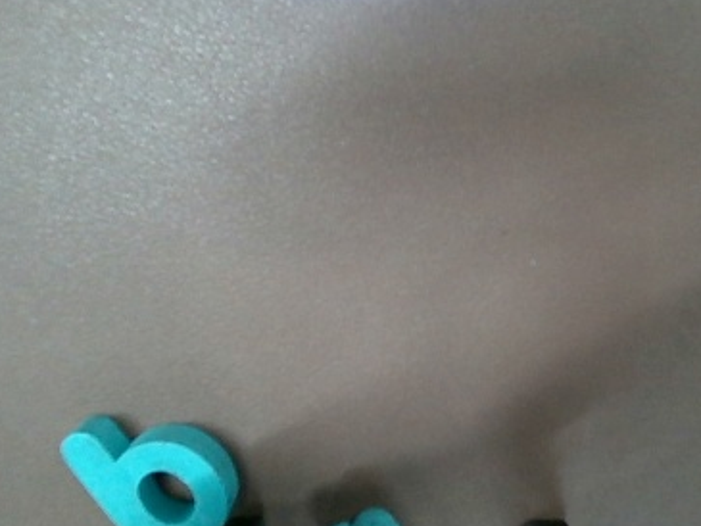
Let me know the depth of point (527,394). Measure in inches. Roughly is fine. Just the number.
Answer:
6
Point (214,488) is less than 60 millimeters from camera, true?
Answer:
No.
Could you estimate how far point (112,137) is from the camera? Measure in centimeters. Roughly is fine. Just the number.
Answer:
14
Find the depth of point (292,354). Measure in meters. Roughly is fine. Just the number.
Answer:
0.15
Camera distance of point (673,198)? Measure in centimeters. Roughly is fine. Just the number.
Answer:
13
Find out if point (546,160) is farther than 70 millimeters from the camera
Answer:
Yes.
